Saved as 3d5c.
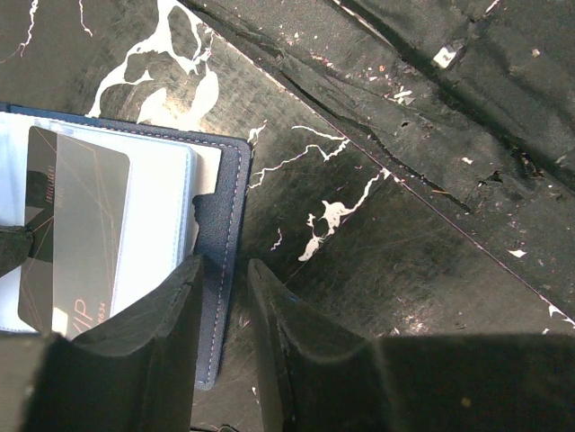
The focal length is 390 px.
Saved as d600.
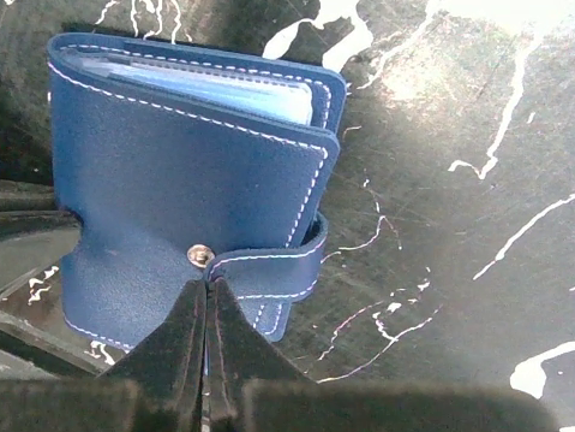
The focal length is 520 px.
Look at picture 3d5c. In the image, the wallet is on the left.
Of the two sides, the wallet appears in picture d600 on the left.
